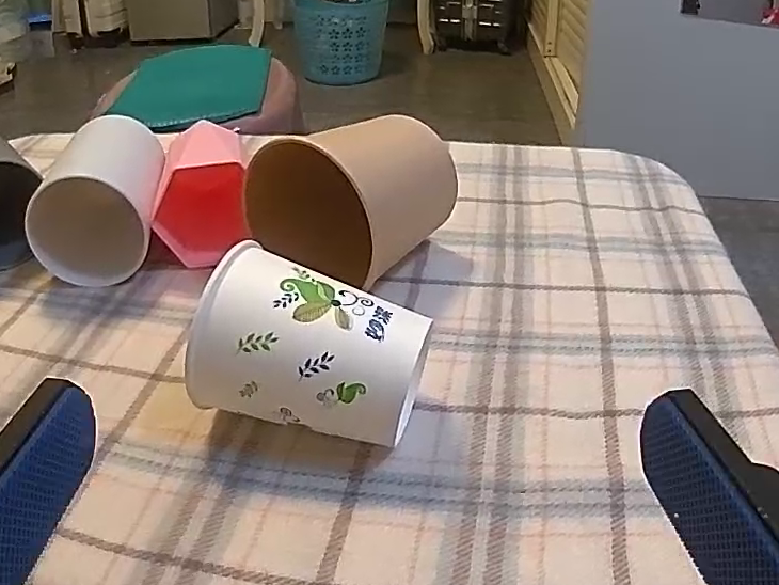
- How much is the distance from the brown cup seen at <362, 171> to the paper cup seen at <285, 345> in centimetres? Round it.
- 10 cm
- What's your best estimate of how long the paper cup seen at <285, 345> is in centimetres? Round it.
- 8 cm
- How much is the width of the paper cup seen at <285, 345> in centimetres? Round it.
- 6 cm
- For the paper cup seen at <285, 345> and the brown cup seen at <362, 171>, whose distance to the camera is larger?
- the brown cup
